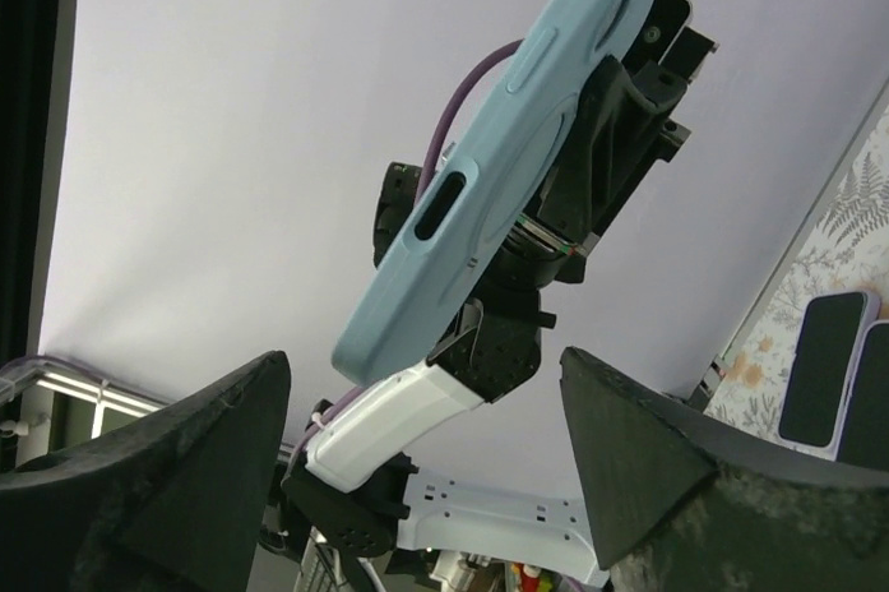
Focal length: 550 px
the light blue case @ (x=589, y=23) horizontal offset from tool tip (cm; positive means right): +4
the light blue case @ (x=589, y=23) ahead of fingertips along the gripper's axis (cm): 5
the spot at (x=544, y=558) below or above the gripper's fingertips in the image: below
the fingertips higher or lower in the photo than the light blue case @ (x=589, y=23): lower
